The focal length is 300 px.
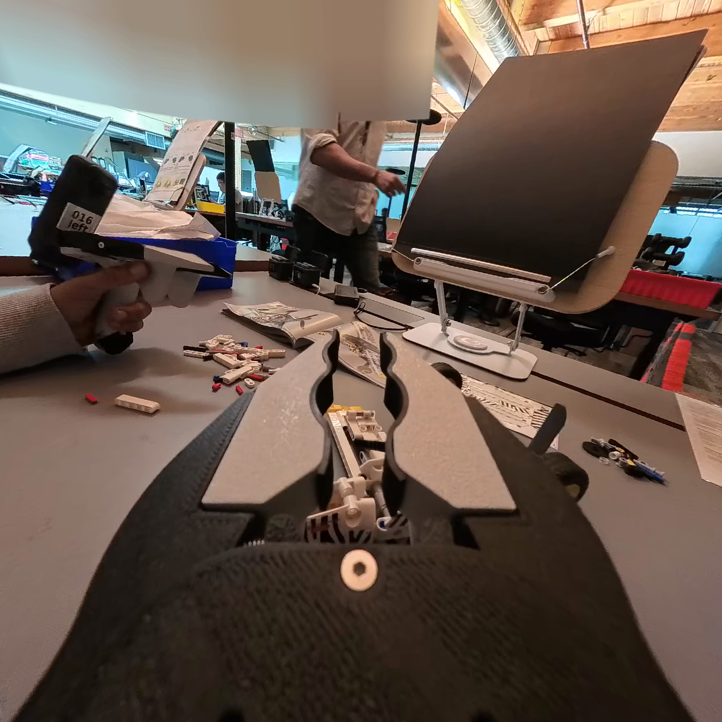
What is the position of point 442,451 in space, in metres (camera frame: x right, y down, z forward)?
(0.020, 0.022, 0.076)

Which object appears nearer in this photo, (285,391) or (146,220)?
(285,391)

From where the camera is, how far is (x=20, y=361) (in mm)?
292

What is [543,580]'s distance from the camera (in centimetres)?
5.2

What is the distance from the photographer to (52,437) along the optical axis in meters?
0.23

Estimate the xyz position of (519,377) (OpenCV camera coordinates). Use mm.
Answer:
(248, 26, 474)

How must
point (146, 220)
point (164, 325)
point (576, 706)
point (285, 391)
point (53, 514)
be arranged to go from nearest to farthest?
point (576, 706) → point (285, 391) → point (53, 514) → point (164, 325) → point (146, 220)

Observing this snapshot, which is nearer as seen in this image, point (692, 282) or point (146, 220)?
point (146, 220)

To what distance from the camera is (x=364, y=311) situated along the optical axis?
0.69m

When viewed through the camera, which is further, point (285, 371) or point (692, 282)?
point (692, 282)

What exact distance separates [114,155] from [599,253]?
710.2 cm

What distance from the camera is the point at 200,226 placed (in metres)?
0.60

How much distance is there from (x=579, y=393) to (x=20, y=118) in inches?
280.93

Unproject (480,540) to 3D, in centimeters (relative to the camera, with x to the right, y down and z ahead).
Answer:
(2.3, 3.4, 5.8)

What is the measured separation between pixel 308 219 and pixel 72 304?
5.328ft

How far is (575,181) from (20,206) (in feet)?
6.23

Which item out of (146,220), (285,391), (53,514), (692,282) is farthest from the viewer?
(692,282)

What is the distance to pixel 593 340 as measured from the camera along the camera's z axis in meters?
1.84

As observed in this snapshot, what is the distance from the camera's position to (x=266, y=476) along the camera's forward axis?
0.07 m

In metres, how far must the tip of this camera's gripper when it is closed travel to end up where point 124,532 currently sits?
0.12

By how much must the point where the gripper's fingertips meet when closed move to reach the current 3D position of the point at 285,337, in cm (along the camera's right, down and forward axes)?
(-12.0, -2.2, 32.6)

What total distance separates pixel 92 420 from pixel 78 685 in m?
0.28

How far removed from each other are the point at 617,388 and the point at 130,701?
649 mm

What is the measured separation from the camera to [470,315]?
3.79m

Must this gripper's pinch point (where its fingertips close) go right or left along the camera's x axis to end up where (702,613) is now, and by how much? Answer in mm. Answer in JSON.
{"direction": "right", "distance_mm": 210}

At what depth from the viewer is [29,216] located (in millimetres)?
1036

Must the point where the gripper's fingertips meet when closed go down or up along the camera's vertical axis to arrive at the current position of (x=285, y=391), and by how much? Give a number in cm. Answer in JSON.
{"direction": "down", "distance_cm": 2.4}
